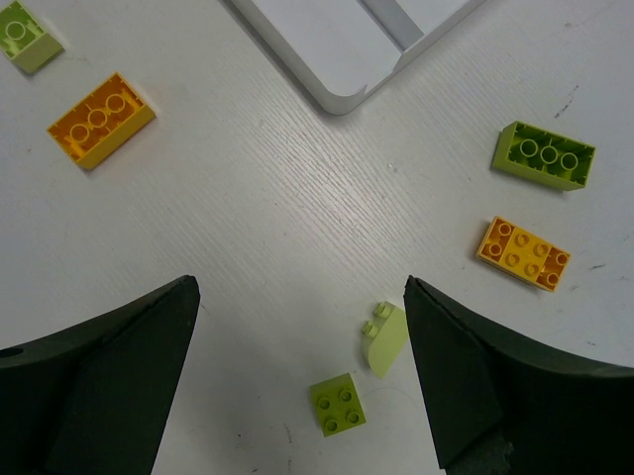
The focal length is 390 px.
Operator: If arms enter from the left and right edges of the photo and the nearer arm always does the grasp, should the left arm take the orange brick at [523, 253]?
Robot: no
Operator: If the image is cropped to the columns between its right edge and the pale green slope brick at [384, 336]'s center, is the orange brick at [523, 253]'s center inside the crop?
Robot: yes
Operator: Coming at the pale green slope brick at [384, 336] from the side opposite the gripper: is that from the right or left in the image?
Robot: right
Operator: Rotate this image 180 degrees: would the orange brick at [523, 253] then appear higher than the pale green slope brick at [384, 336]?
Robot: no
